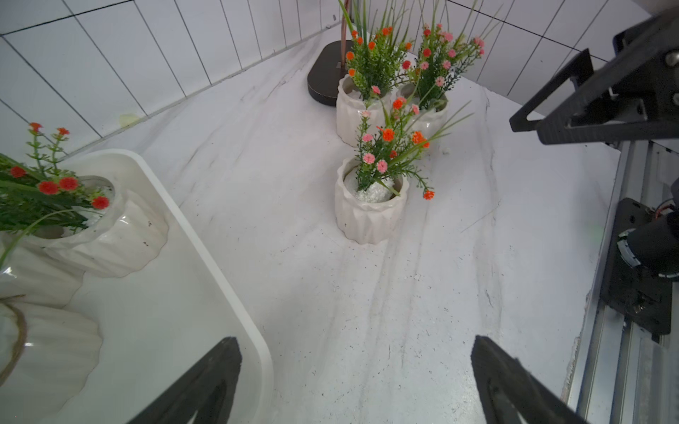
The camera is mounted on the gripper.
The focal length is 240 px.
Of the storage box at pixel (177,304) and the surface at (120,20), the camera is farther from the surface at (120,20).
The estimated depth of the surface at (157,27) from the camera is 39 cm.
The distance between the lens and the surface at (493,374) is 8 cm.
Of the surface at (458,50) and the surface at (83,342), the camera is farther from the surface at (458,50).
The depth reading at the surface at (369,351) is 26 cm.
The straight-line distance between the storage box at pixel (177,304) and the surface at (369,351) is 22 cm.
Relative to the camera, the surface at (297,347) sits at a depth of 25 cm.
